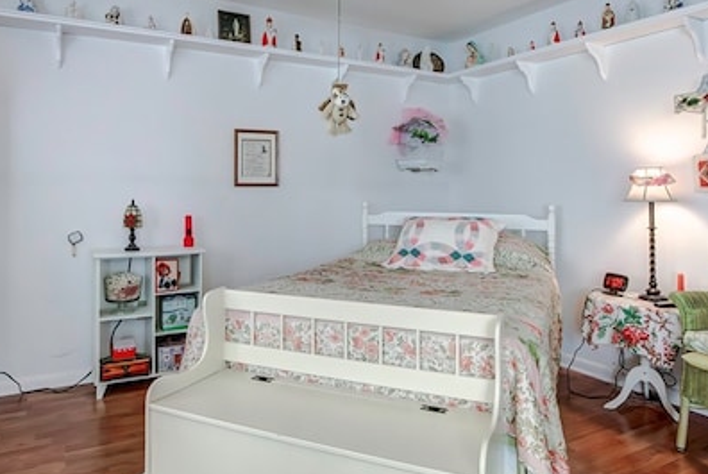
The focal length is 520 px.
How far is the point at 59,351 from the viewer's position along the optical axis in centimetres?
338

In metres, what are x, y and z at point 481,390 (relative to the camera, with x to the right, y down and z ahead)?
(0.45, 0.54, 1.96)

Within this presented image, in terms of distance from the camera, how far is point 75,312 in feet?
11.2

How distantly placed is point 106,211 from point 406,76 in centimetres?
262

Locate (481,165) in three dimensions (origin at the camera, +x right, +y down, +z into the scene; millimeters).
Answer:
(1115, -641, 4571)

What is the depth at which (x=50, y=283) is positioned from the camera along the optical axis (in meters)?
3.32

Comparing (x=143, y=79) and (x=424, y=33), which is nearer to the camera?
(x=143, y=79)

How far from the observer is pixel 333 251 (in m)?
4.31

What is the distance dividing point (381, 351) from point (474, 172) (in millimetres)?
2901

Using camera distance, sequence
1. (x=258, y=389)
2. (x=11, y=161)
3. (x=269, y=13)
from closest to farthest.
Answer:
(x=258, y=389) < (x=11, y=161) < (x=269, y=13)

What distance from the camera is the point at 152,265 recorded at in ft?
10.9

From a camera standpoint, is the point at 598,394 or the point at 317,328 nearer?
the point at 317,328

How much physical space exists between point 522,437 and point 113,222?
2.83 metres

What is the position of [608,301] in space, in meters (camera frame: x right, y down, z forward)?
(1.48, 0.36, 3.15)

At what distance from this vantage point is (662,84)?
326 cm

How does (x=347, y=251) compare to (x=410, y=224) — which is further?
(x=347, y=251)

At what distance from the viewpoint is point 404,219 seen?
162 inches

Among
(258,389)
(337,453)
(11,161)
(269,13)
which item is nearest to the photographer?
(337,453)

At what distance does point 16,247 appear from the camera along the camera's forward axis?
10.5 ft

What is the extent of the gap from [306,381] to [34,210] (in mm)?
2217

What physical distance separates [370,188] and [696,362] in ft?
8.45

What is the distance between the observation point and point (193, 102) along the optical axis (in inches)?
144

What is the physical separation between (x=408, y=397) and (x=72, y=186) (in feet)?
8.46
